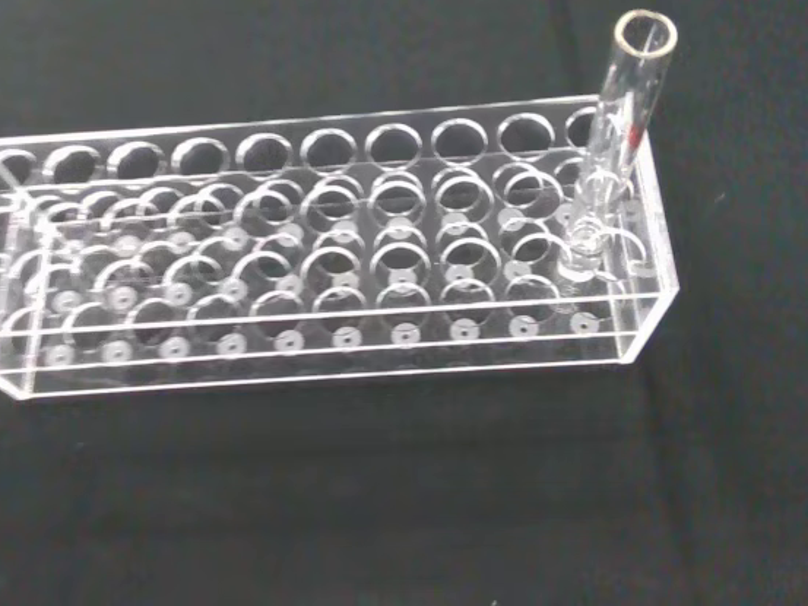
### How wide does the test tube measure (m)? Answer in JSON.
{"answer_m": 0.017}

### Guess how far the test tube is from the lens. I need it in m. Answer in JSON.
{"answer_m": 0.252}

